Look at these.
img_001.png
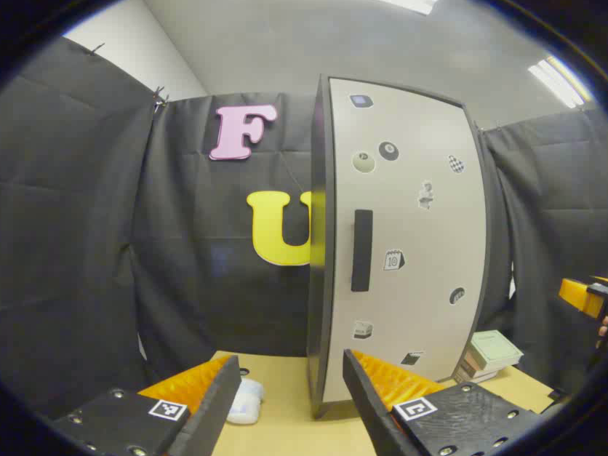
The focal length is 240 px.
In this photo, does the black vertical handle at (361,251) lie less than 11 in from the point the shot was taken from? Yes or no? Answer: No
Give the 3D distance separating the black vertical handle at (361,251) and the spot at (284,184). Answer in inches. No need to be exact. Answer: 25 in
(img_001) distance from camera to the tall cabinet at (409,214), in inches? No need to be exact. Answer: 16 in
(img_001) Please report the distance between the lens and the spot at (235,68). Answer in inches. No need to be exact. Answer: 83 in
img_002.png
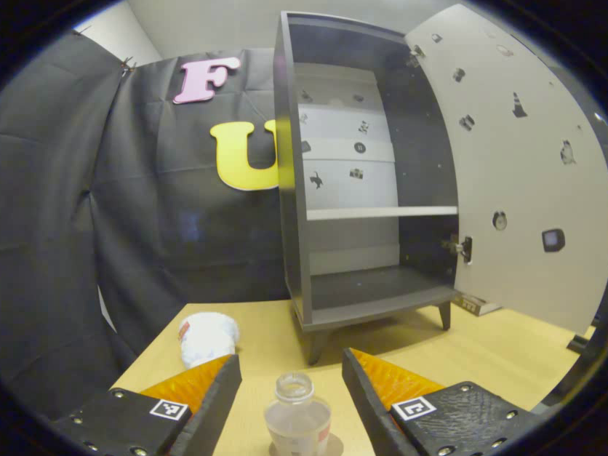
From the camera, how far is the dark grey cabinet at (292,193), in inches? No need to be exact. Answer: 15 in
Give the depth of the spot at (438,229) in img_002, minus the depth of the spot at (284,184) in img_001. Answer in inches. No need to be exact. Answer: -16 in
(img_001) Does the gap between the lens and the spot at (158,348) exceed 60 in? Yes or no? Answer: No
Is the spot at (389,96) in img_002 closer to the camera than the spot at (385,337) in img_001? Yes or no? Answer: No
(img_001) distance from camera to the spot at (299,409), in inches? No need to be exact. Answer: 19 in
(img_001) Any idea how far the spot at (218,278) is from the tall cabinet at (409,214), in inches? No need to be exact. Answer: 29 in
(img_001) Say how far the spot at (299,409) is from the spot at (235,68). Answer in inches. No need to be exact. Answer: 132 in
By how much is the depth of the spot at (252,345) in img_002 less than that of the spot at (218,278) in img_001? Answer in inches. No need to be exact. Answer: 14 in
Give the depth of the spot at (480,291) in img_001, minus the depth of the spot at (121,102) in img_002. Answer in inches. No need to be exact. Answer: -11 in
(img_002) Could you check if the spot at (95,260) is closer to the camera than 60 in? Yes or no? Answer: Yes
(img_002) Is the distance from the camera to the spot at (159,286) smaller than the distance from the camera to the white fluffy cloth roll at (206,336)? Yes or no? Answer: No
